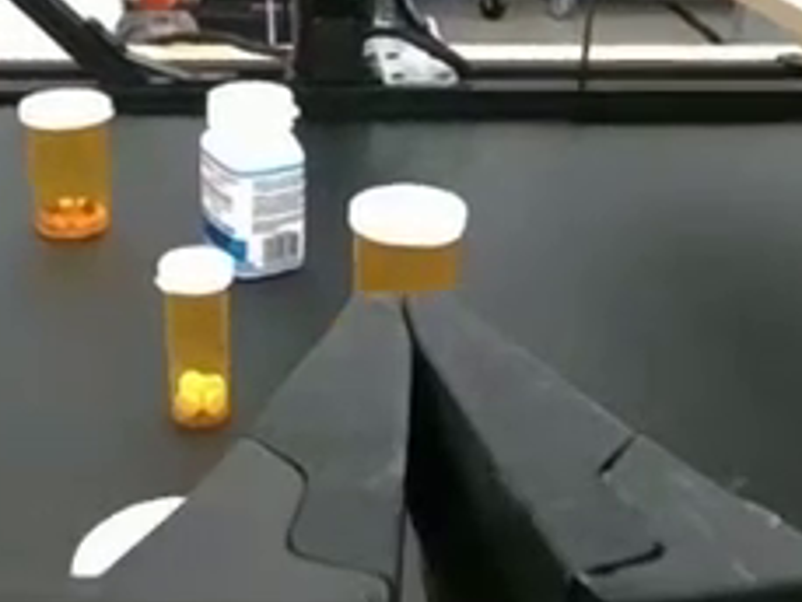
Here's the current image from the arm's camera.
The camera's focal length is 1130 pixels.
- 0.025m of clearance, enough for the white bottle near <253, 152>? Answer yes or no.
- No.
